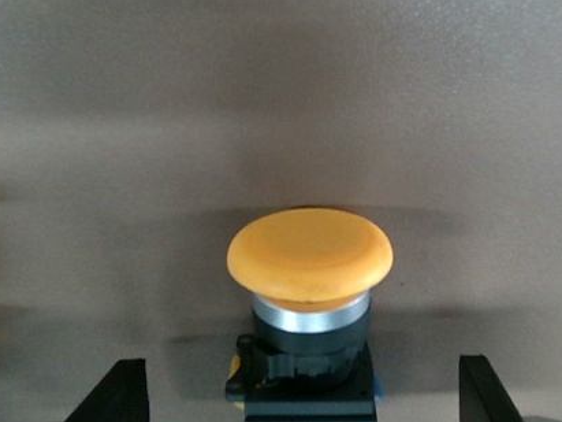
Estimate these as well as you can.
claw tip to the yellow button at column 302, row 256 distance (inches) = 2
